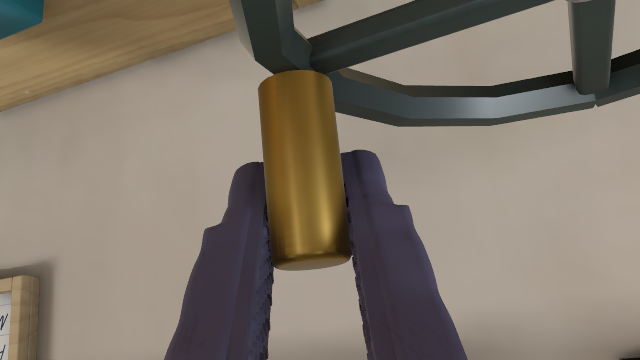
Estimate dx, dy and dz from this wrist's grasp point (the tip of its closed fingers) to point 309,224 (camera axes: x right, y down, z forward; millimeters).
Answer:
(1, 10, -42)

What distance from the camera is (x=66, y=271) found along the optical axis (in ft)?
2.04

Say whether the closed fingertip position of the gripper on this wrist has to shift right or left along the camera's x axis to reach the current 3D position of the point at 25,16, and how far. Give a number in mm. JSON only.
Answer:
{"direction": "left", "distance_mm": 254}

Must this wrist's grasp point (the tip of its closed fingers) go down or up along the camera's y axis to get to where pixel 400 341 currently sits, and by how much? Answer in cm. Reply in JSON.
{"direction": "down", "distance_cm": 2.6}

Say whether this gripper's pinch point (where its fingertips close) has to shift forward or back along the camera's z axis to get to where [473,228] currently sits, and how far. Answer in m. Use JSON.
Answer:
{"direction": "forward", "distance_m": 0.289}

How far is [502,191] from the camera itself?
0.45 m

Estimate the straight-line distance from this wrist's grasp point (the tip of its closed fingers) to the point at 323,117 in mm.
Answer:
36

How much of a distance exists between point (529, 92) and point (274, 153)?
0.10 m

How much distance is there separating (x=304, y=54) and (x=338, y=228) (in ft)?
0.15

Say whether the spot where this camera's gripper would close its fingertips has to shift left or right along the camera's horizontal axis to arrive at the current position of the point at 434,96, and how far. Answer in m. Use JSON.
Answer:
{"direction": "right", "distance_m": 0.041}

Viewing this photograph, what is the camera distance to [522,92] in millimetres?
183

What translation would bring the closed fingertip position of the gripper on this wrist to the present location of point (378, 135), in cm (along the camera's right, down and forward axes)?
(5.8, -4.2, 34.2)

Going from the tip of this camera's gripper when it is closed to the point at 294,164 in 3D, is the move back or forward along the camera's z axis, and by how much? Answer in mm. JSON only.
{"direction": "back", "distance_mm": 38}

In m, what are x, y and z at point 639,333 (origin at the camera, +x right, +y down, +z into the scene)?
(0.231, 0.111, 0.394)

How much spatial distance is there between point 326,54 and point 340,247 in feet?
0.16

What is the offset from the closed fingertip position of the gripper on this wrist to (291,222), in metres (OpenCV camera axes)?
(-0.003, 0.010, -0.041)

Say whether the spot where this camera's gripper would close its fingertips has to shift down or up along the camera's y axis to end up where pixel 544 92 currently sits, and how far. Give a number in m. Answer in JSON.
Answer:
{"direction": "up", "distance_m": 0.030}

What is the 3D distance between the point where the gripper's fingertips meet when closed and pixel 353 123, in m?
0.36

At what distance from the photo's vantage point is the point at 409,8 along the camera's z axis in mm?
131

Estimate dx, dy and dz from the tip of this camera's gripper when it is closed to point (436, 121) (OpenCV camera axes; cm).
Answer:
(4.3, -2.0, 1.5)
